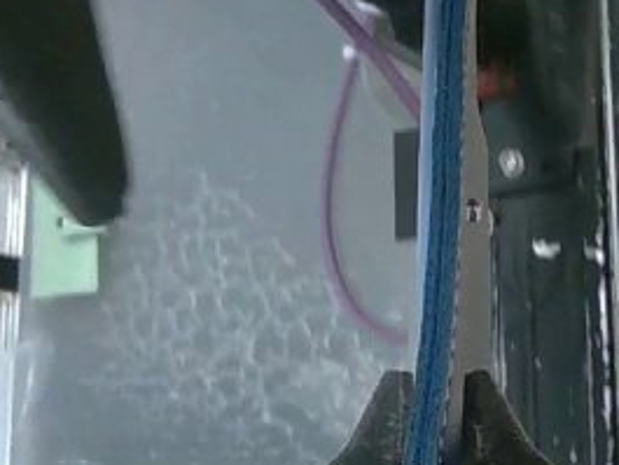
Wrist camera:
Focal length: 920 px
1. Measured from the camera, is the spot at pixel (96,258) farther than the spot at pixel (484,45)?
Yes
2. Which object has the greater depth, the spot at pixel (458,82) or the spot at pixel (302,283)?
The spot at pixel (302,283)
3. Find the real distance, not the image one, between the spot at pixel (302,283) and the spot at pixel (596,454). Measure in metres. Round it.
0.22 m
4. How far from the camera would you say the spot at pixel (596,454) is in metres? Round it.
0.44 m
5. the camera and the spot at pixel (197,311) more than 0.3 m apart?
Yes
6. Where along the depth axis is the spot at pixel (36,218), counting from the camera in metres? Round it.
0.76 m
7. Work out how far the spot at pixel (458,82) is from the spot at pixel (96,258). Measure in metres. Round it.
0.62 m
